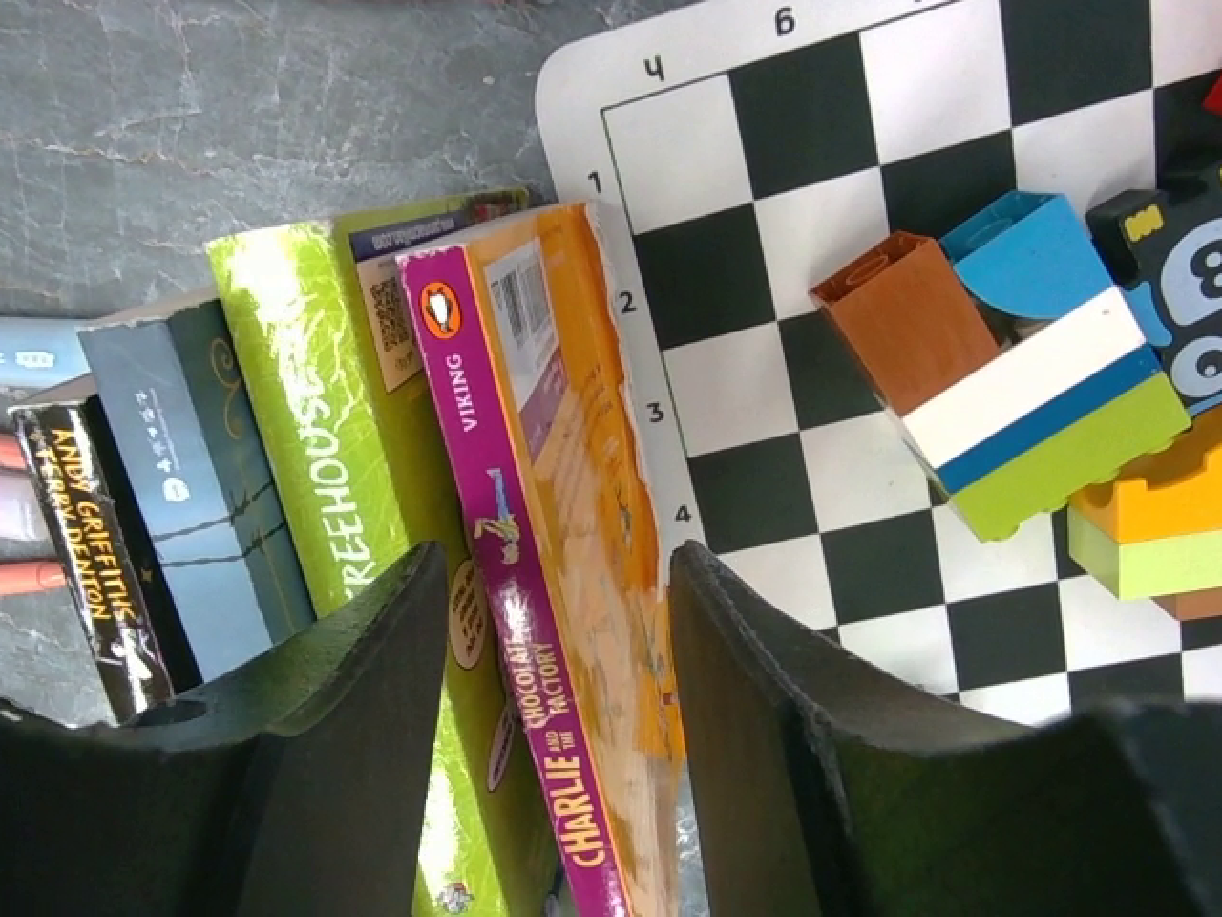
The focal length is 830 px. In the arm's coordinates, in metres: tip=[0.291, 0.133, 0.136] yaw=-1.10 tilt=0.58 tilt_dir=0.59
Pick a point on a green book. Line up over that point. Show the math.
Green book: at (335, 478)
Spot straight below the gripper: (562, 533)
Error right in the picture ≈ -0.040 m
Error up in the picture ≈ 0.015 m
Picture right, in the arm's axes = (cos(yaw), sin(yaw)) = (cos(-1.10), sin(-1.10)) = (0.454, -0.891)
Picture up, in the arm's axes = (-sin(yaw), cos(yaw)) = (0.891, 0.454)
Move = error right * picture right + error up * picture up = -0.040 * (0.454, -0.891) + 0.015 * (0.891, 0.454) = (-0.005, 0.042) m
New position = tip + move = (0.291, 0.133) + (-0.005, 0.042) = (0.286, 0.175) m
Length of the move = sqrt((-0.005)^2 + 0.042^2) = 0.042 m
Lined up already (within 0.02 m)? 0.042 >= 0.02, so no
